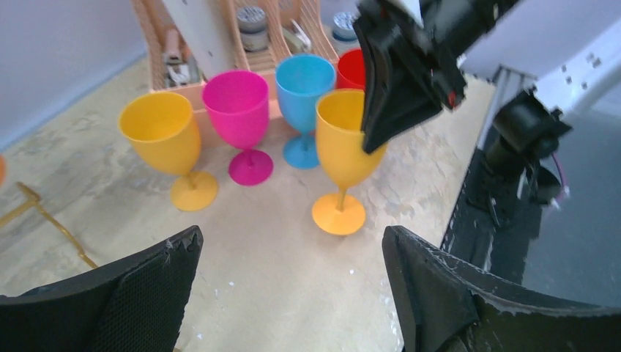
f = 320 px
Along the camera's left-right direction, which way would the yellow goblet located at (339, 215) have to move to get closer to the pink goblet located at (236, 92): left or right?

left

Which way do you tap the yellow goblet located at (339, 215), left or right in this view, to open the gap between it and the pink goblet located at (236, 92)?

right

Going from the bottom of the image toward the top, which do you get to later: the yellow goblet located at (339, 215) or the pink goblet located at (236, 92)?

the pink goblet

